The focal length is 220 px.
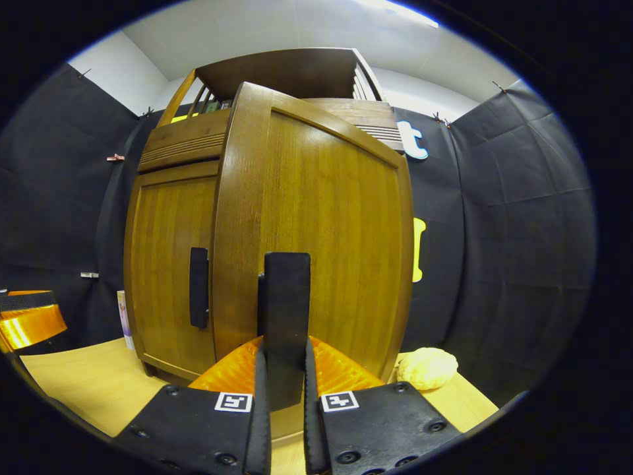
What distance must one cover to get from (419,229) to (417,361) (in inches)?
26.40

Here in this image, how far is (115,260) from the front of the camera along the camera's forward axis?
2.235ft

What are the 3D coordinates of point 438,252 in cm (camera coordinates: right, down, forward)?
(61.2, 7.7, 92.6)

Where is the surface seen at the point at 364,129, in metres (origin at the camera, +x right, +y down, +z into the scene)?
(0.092, -0.214, 0.325)

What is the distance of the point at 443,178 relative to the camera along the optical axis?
36.94 inches

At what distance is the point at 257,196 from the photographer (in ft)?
0.489

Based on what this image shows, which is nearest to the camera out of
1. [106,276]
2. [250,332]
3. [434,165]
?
[250,332]

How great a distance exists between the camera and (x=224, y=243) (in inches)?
5.14

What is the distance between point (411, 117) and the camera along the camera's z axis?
3.209ft

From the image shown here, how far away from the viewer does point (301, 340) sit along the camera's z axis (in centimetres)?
11.3

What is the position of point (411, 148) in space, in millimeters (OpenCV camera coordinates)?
(509, -512, 930)

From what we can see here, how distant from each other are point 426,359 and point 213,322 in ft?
1.950

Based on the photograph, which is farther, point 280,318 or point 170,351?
point 170,351

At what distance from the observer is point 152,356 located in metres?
0.301

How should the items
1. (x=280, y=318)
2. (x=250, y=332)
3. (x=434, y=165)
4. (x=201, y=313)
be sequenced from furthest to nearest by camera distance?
1. (x=434, y=165)
2. (x=201, y=313)
3. (x=250, y=332)
4. (x=280, y=318)

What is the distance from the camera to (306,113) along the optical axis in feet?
0.599

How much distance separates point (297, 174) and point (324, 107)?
0.279 m

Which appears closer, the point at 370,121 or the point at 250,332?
the point at 250,332

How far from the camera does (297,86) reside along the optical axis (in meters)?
0.640

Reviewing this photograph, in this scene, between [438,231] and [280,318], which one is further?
[438,231]

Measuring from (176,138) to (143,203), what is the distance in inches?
7.06

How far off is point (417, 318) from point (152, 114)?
6.492ft

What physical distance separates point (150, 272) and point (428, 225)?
1074 millimetres
